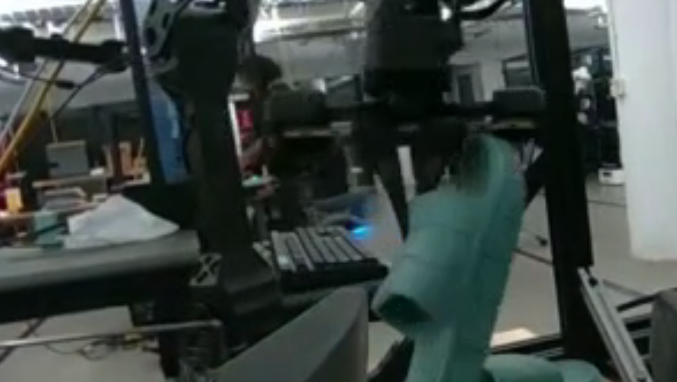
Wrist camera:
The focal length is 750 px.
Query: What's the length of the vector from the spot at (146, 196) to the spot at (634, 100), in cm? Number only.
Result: 295.4
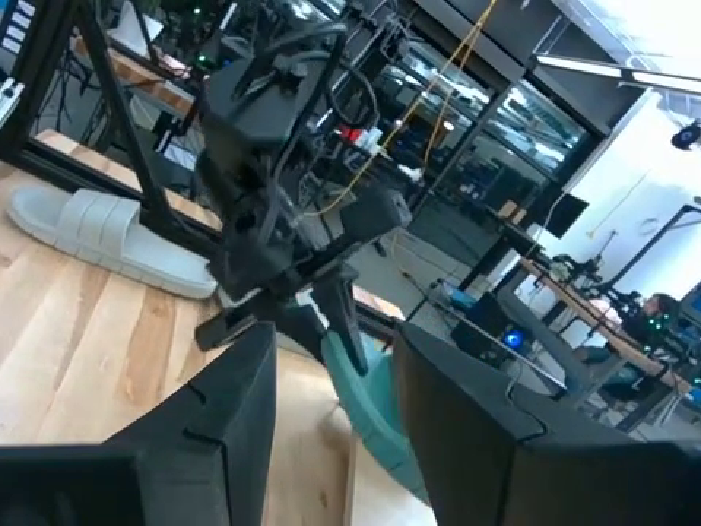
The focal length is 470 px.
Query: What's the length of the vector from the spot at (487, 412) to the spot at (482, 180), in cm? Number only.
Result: 534.0
